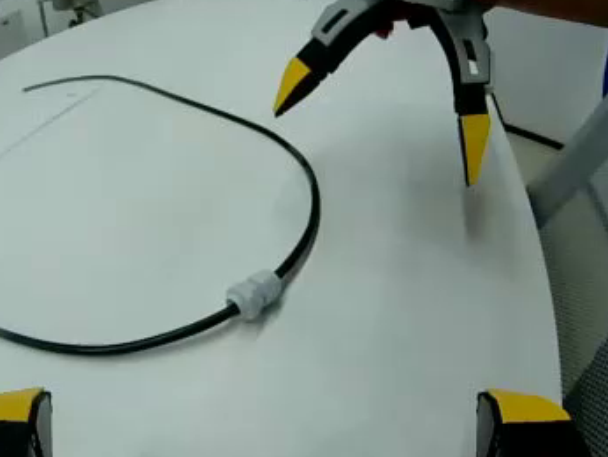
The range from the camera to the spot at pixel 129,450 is 14.3 cm.
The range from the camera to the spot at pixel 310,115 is 41.8 cm.
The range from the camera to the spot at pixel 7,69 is 64.3 cm.
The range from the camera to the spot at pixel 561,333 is 22.8 cm.
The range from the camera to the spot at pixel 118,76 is 50.9 cm.
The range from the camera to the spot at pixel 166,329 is 19.9 cm.
